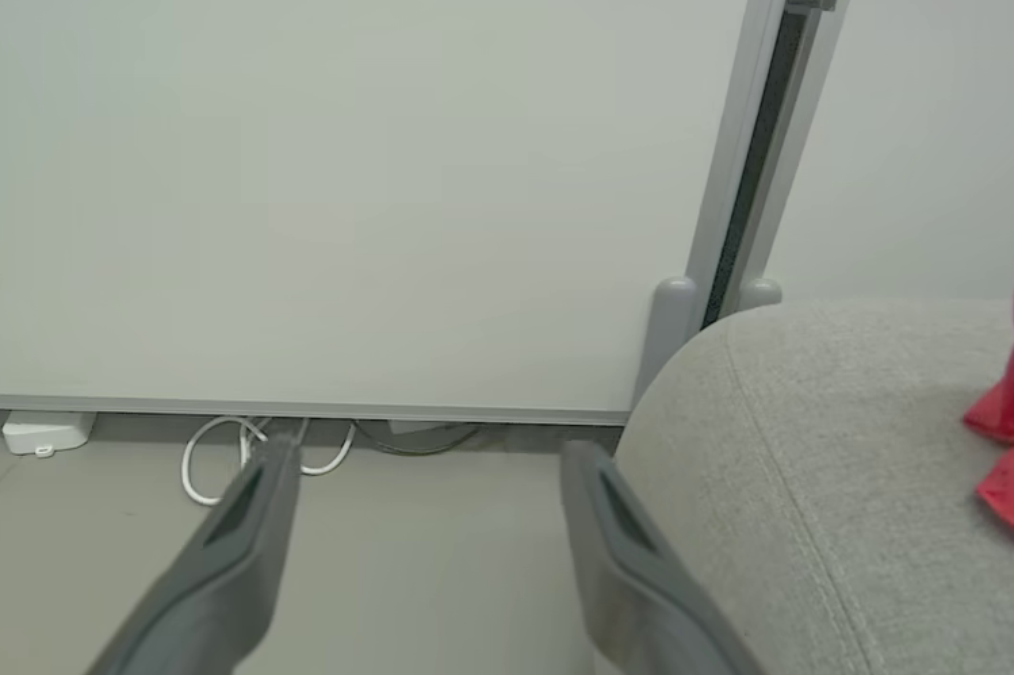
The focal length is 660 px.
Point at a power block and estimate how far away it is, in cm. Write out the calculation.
Location: (49, 432)
Endpoints: (3, 432), (88, 435)
Size in pixels = sqrt((88 - 3)^2 + (435 - 432)^2) = 85 px
Real size: about 9.6 cm
Depth = focal length * real size / size in pixels = 660 * 9.6 / 85 = 74.5 cm
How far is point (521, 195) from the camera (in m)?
0.590
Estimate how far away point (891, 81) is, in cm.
51.5
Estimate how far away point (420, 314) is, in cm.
66.8
